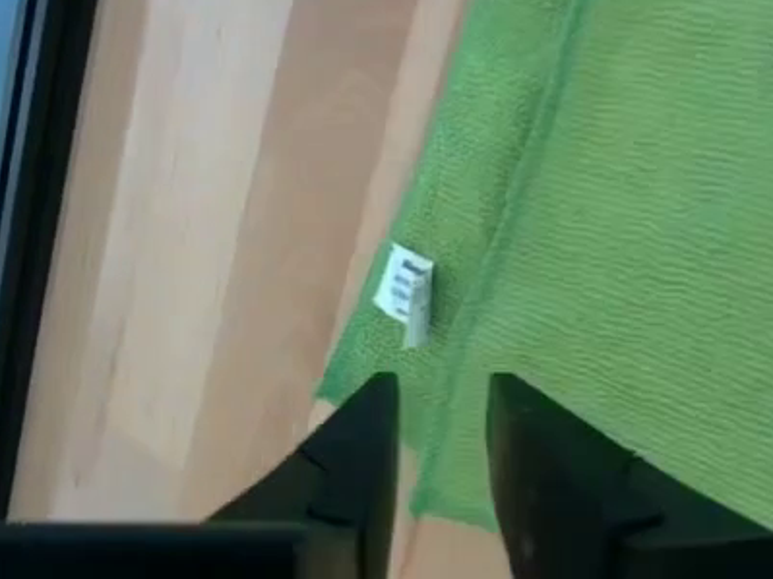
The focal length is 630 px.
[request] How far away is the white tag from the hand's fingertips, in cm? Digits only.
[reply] 8.6
